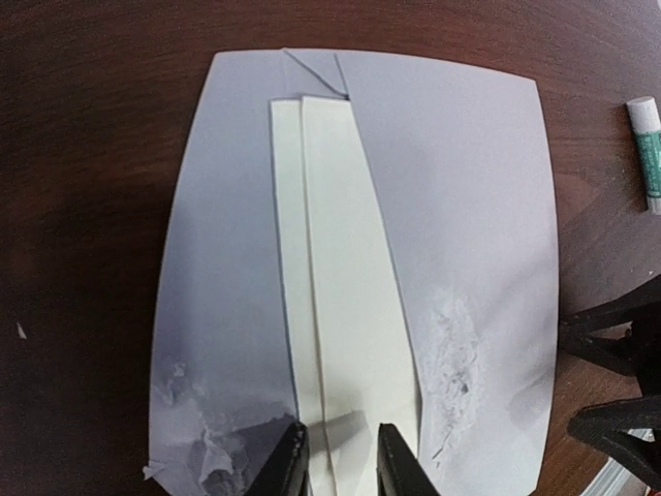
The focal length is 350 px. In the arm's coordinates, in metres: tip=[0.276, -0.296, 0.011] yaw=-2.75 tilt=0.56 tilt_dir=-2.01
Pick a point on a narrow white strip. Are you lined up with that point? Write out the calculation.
Narrow white strip: at (368, 377)
Where the gripper would land: (337, 432)
Error right in the image ≈ 0.010 m
Error up in the image ≈ 0.016 m
Image right, in the arm's axes = (cos(yaw), sin(yaw)) = (cos(-2.75), sin(-2.75)) = (-0.924, -0.382)
Image up, in the arm's axes = (-sin(yaw), cos(yaw)) = (0.382, -0.924)
Move = error right · image right + error up · image up = 0.010 · (-0.924, -0.382) + 0.016 · (0.382, -0.924) = (-0.003, -0.019) m
Target = tip + move = (0.276, -0.296) + (-0.003, -0.019) = (0.273, -0.315) m
Length of the move = √((-0.003)² + (-0.019)²) = 0.019 m
Lined up (within 0.02 m)? 0.019 < 0.02, so yes
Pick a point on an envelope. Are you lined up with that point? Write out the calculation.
Envelope: at (452, 134)
Where the gripper would land: (337, 432)
Error right in the image ≈ 0.042 m
Error up in the image ≈ 0.093 m
Image right, in the arm's axes = (cos(yaw), sin(yaw)) = (cos(-2.75), sin(-2.75)) = (-0.924, -0.382)
Image up, in the arm's axes = (-sin(yaw), cos(yaw)) = (0.382, -0.924)
Move = error right · image right + error up · image up = 0.042 · (-0.924, -0.382) + 0.093 · (0.382, -0.924) = (-0.003, -0.102) m
Target = tip + move = (0.276, -0.296) + (-0.003, -0.102) = (0.273, -0.398) m
Length of the move = √((-0.003)² + (-0.102)²) = 0.102 m
Lined up (within 0.02 m)? 0.102 ≥ 0.02, so no
